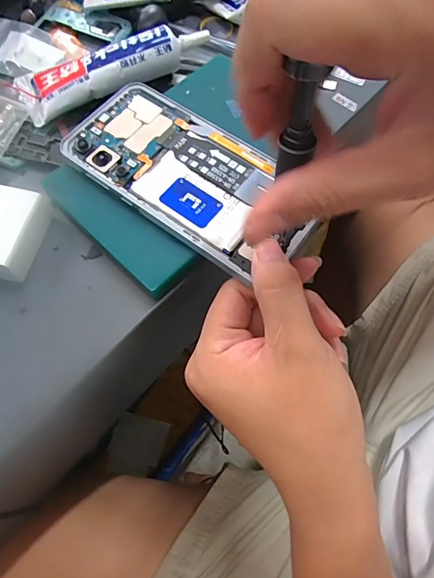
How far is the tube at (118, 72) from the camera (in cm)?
28.1
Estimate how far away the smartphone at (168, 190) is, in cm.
24.6
